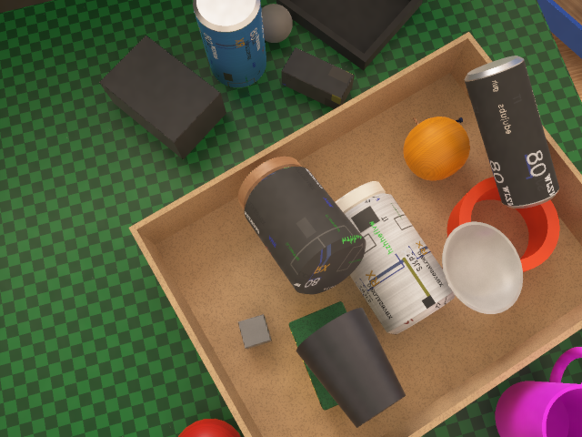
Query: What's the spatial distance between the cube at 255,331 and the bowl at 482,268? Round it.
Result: 23 cm
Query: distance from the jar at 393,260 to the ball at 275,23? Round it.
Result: 30 cm
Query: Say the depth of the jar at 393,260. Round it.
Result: 53 cm
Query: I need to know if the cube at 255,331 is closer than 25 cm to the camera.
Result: no
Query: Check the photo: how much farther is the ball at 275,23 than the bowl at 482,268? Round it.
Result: 9 cm
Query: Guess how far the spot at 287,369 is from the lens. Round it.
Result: 58 cm
